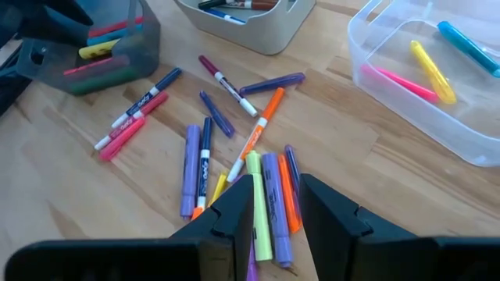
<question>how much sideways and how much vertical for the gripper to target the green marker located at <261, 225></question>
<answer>0.4 centimetres to the left, 12.3 centimetres down.</answer>
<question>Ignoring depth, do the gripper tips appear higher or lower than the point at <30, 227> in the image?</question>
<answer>Higher.</answer>
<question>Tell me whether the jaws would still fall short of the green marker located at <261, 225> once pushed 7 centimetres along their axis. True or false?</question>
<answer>True.</answer>
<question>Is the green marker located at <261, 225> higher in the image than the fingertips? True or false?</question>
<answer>False.</answer>
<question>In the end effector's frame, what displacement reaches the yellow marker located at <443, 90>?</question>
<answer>19.3 centimetres to the right, 1.1 centimetres up, 17.9 centimetres forward.</answer>
